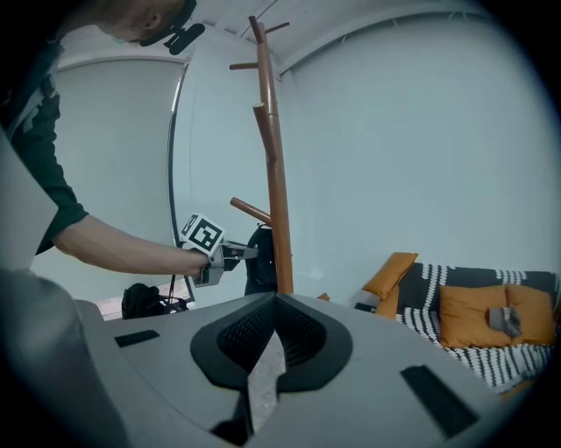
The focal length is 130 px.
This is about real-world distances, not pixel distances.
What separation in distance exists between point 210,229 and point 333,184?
97.3 centimetres

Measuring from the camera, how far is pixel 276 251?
0.247 m

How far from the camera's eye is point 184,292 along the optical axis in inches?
34.46

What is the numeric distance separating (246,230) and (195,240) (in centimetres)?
65.8

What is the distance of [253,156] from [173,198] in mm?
604

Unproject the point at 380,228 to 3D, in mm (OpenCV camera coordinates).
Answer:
(700, 22, 787)

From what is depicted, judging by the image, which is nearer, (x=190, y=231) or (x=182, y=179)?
(x=190, y=231)

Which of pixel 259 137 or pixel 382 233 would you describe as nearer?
pixel 382 233

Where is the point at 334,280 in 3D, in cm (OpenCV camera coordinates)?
(48.9, 49.0, 108.4)

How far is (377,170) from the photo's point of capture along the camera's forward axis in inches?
29.09

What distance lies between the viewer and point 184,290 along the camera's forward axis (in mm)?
875

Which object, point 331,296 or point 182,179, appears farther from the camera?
point 331,296

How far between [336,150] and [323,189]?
33.2 cm

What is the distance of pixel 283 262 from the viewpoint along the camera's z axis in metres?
0.246

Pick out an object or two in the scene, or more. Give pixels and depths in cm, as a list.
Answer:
- tall brown wooden coat stand (274, 175): 22.3 cm

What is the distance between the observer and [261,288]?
0.381 m

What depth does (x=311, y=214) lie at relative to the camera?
3.753 ft

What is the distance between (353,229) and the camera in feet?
3.032
